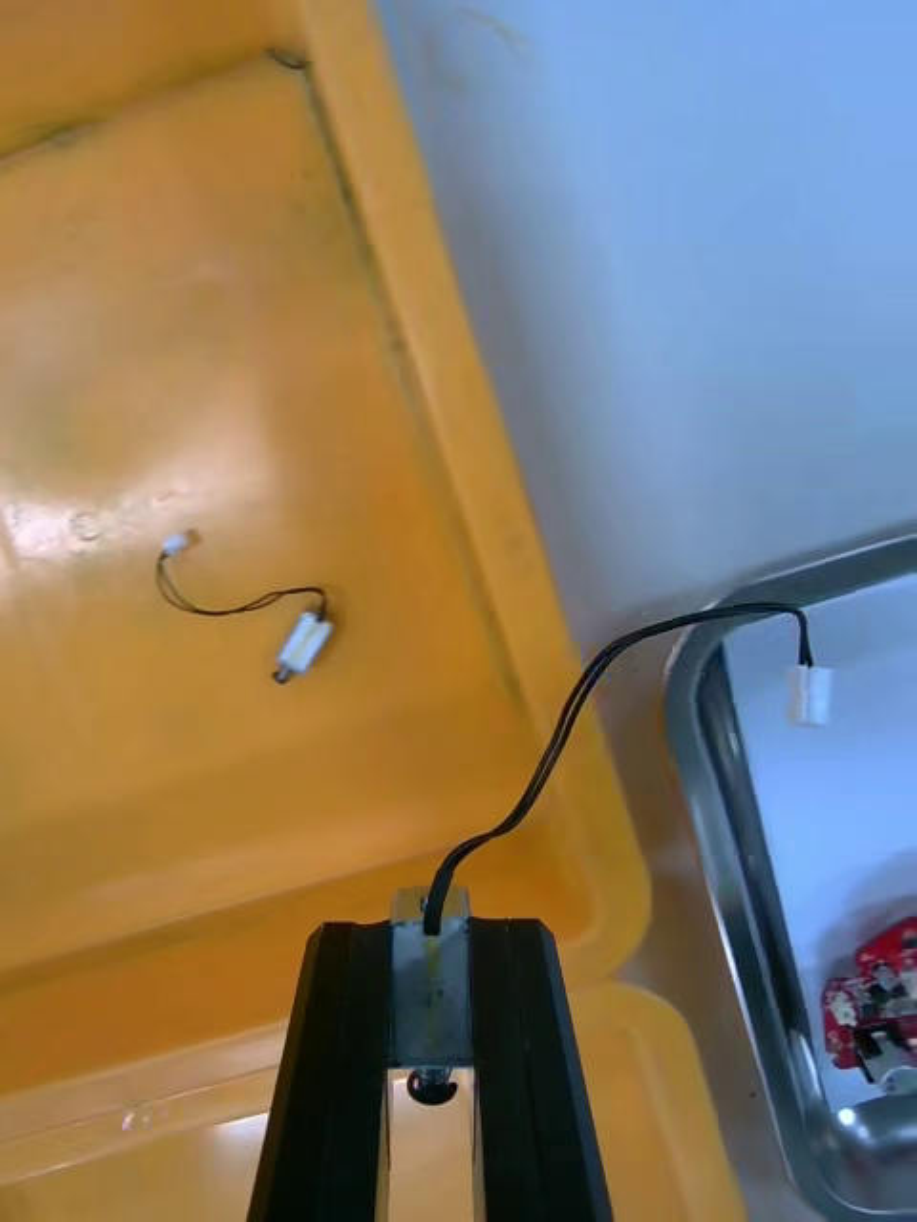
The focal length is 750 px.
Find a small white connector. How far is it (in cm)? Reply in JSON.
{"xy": [810, 697], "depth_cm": 26.1}
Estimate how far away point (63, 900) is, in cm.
28.8
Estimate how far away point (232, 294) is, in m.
0.242
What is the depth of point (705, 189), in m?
0.233
